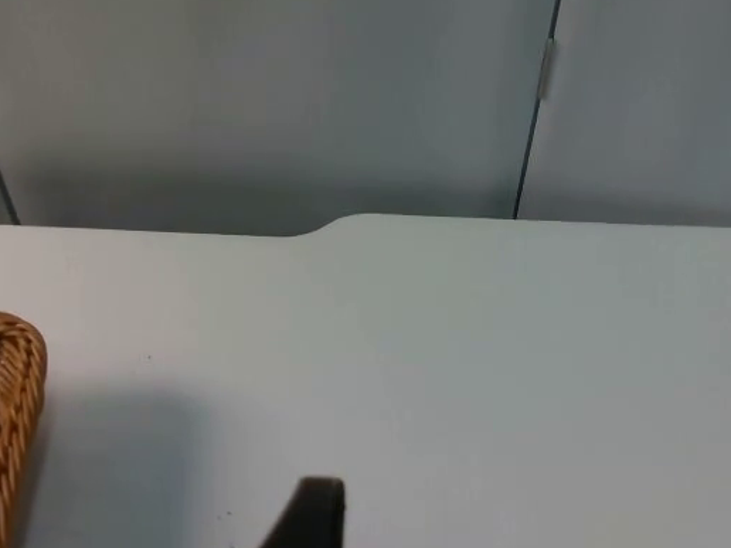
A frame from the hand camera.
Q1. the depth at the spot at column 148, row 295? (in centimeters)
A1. About 61.5 centimeters.

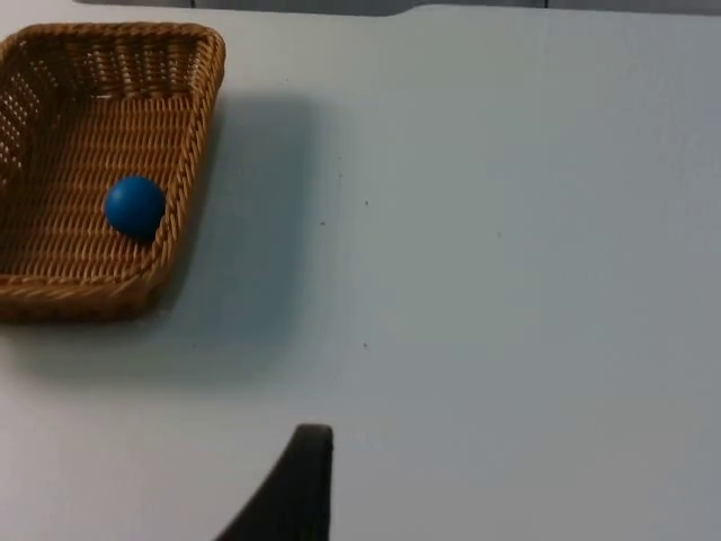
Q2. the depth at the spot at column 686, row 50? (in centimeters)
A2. About 67.7 centimeters.

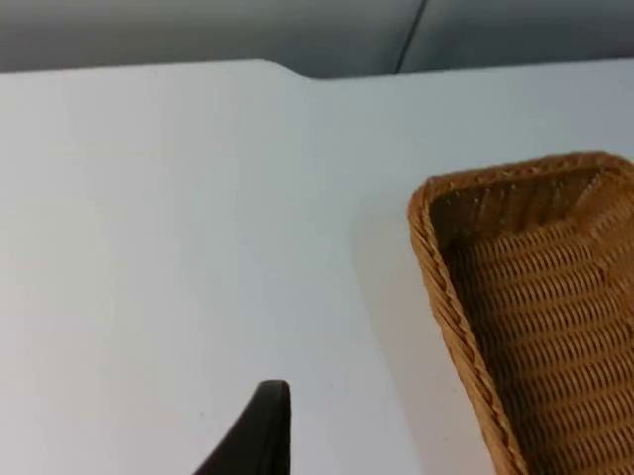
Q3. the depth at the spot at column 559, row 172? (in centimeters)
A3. About 44.4 centimeters.

